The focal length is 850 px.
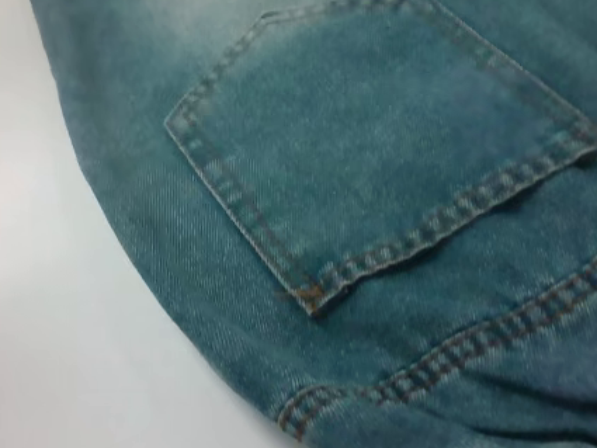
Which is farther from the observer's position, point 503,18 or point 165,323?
point 503,18

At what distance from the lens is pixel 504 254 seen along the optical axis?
275 mm

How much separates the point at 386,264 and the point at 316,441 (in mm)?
65

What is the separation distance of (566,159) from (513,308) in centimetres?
6.0

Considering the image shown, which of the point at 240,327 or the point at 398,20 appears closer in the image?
the point at 240,327

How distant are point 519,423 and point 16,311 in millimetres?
182

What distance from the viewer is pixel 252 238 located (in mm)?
301

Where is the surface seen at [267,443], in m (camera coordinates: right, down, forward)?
(-0.009, 0.067, 0.261)

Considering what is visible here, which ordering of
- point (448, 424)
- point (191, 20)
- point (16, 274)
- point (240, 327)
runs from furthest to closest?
point (191, 20) → point (16, 274) → point (240, 327) → point (448, 424)

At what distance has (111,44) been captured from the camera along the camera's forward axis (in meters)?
0.39

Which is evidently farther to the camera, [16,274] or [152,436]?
[16,274]

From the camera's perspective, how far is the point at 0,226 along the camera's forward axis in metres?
0.34

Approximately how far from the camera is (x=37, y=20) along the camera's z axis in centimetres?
40.8

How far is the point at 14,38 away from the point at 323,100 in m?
0.17

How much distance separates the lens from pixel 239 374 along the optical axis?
0.883ft

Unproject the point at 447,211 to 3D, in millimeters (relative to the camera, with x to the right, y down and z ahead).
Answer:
(50, -4, 289)

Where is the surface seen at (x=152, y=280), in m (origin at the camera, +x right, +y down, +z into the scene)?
(-0.052, 0.020, 0.303)

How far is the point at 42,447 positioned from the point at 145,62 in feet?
0.57

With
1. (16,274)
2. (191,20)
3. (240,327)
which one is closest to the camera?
(240,327)

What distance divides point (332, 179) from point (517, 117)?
0.07 metres

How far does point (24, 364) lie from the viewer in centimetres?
29.8

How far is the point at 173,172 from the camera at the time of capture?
1.079 ft

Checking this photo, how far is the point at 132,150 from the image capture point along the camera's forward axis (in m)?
0.34
